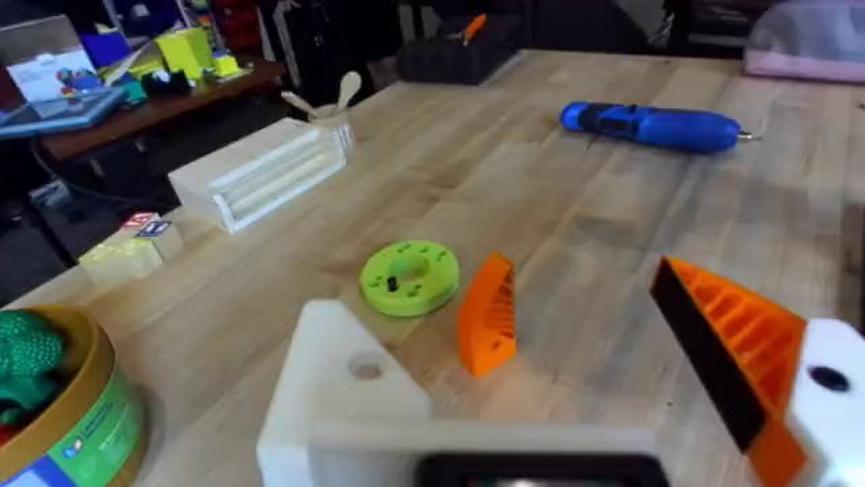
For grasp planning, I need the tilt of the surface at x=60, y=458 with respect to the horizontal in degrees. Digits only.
88
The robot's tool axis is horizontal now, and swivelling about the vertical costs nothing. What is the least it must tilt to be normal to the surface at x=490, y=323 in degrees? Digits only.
1
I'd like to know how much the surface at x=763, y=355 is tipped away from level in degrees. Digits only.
11
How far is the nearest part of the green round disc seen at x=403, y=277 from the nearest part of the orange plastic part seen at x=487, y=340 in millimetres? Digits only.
60
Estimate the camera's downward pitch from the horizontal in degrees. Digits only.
36
